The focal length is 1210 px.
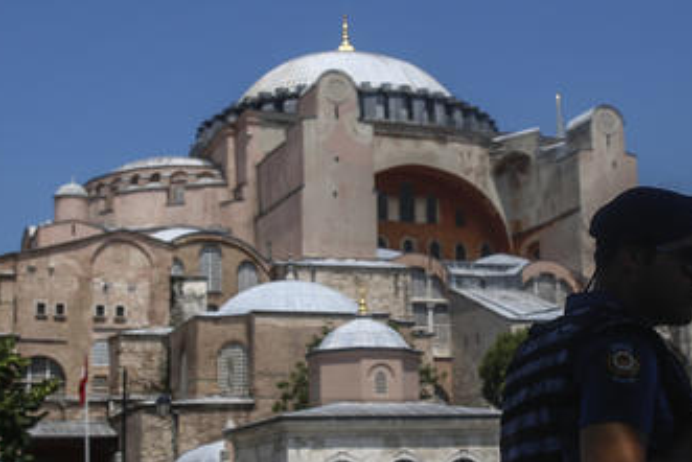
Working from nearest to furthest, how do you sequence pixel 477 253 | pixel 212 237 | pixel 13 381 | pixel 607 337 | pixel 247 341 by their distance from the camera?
pixel 607 337 → pixel 13 381 → pixel 247 341 → pixel 212 237 → pixel 477 253

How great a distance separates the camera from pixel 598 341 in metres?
2.48

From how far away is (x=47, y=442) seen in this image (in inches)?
1582

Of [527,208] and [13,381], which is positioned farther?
[527,208]

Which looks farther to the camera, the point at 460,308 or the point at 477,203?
the point at 477,203

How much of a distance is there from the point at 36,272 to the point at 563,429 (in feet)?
137

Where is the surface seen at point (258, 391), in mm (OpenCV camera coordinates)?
(-2709, 4997, 37881)

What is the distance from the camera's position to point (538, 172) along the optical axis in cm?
5228

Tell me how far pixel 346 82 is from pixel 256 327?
13222 millimetres

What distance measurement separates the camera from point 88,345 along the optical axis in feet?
140

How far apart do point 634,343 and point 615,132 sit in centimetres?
4879

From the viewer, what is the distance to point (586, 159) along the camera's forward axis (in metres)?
49.4

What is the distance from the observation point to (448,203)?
179ft

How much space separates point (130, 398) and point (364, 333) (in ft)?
38.2

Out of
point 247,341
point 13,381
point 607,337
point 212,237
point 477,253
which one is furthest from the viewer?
point 477,253

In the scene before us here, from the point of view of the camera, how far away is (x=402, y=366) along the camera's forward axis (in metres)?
31.1

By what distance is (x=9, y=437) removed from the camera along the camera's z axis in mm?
29534

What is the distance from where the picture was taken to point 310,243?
4536cm

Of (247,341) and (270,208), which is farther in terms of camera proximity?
(270,208)

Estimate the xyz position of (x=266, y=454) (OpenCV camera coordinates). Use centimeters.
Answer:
(-178, 505, 2754)

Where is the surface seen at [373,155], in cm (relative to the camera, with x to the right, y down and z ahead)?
(112, -307, 4931)

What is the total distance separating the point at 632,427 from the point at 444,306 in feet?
143

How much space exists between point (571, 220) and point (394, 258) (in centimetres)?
790
